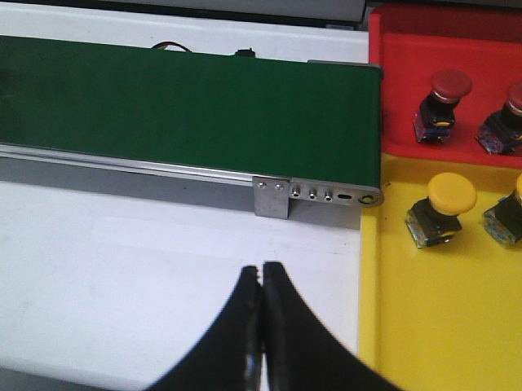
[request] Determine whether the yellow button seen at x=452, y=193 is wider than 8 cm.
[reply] No.
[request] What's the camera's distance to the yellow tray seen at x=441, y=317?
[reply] Around 34.3 cm.
